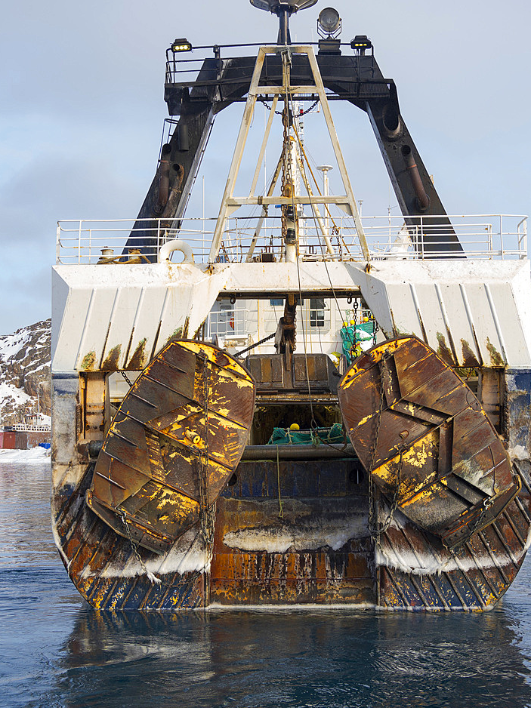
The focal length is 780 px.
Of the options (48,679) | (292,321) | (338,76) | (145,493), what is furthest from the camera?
(338,76)

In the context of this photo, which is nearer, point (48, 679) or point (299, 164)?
point (48, 679)

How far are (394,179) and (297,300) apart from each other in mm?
5950

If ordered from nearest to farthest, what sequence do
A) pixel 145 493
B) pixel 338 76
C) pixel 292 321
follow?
pixel 145 493, pixel 292 321, pixel 338 76

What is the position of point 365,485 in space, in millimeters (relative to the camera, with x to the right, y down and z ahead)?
(1338, 1768, 10442)

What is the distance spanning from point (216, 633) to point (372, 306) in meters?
5.01

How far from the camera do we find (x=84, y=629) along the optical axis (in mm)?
9628

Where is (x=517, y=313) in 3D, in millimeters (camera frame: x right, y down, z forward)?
(3417, -548, 10536)

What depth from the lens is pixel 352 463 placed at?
1047cm

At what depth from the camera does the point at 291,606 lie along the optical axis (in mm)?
10080

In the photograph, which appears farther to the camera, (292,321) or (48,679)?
(292,321)

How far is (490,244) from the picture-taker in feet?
39.5

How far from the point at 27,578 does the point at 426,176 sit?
1282 centimetres

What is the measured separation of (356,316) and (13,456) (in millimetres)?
51387

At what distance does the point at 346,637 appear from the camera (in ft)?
29.4

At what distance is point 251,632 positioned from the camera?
362 inches

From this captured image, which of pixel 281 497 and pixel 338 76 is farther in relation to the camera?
pixel 338 76

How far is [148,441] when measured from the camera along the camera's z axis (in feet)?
29.9

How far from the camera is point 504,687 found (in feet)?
24.8

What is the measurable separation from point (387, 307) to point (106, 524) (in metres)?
4.69

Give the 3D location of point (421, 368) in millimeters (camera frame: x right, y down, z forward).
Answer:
(1842, 173, 9164)

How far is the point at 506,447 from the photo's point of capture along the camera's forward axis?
10.4m

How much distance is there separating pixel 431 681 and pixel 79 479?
16.9ft
